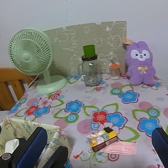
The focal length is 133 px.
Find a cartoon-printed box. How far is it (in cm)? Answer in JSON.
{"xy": [102, 138], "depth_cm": 32.1}
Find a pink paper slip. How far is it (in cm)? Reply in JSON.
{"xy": [123, 148], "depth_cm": 31.3}
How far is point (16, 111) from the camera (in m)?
0.506
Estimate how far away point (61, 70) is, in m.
0.749
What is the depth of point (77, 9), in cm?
56.3
